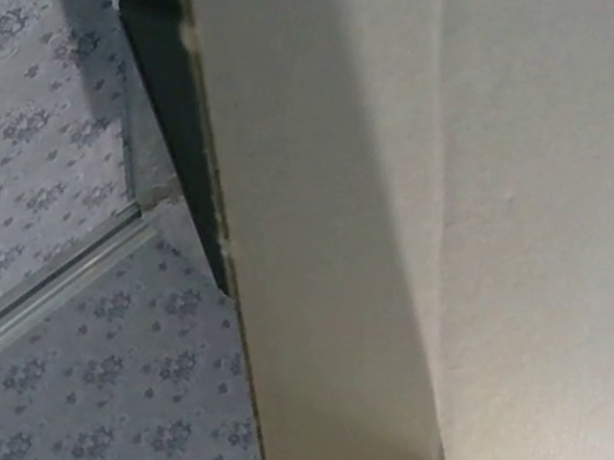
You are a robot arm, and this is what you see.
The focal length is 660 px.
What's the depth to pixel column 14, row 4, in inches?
about 20.7in

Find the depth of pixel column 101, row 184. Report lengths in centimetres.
about 78.9cm

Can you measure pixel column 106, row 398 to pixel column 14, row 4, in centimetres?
about 44.6cm

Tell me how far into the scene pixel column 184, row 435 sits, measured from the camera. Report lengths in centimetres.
about 76.2cm

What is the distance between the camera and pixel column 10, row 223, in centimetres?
about 70.4cm

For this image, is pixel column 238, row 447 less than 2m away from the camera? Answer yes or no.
yes

